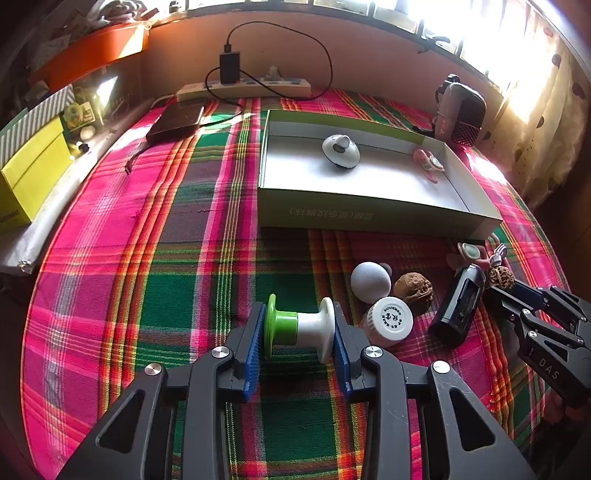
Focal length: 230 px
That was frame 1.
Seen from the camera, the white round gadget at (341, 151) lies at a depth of 205mm.
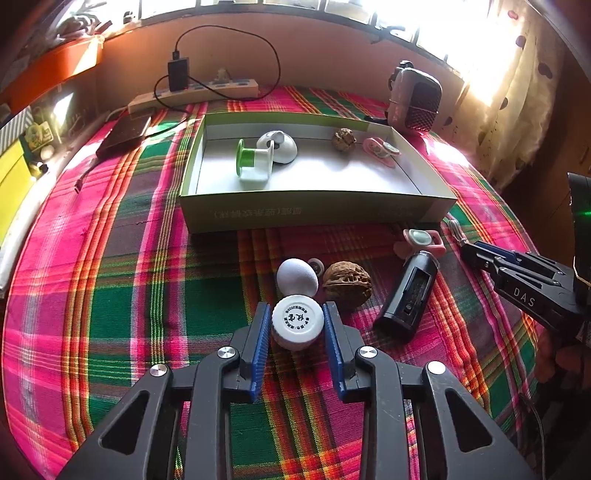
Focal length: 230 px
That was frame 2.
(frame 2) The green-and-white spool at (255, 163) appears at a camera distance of 182mm.
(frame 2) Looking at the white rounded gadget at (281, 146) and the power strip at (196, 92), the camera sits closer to the white rounded gadget.
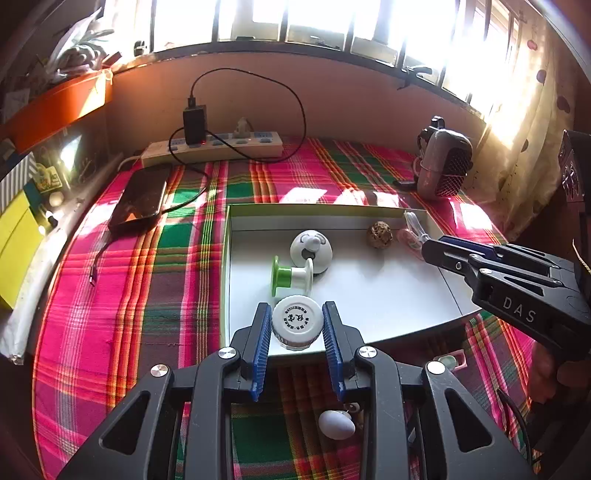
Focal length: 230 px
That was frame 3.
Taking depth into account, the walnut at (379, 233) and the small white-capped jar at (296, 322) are 154mm apart.
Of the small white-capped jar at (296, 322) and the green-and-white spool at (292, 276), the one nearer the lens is the small white-capped jar.
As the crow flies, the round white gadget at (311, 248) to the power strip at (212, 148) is 262mm.
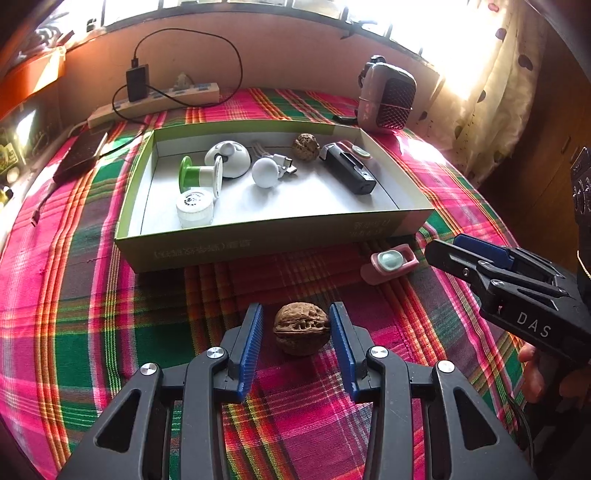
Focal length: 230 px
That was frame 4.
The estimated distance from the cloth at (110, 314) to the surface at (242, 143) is 201mm.
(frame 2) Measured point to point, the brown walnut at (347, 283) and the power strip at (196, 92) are 409mm apart.
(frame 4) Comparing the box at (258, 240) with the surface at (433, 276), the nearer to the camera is the box at (258, 240).
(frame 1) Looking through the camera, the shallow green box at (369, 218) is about 156mm away.
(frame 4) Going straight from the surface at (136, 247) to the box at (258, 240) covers 73mm.
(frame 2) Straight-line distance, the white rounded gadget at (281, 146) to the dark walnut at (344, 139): 74mm.
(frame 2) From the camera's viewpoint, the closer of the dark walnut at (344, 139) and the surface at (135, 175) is the surface at (135, 175).
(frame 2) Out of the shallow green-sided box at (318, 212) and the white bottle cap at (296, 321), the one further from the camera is the shallow green-sided box.
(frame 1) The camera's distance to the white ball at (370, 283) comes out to 122mm.
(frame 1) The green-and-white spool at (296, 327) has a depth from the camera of 100mm.
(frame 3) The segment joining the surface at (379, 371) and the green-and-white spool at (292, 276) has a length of 117mm.
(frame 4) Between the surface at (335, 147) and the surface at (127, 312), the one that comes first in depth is the surface at (127, 312).
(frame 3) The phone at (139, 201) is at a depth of 238mm.
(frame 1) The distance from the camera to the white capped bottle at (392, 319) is 111mm.
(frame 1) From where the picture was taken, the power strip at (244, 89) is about 329mm away.
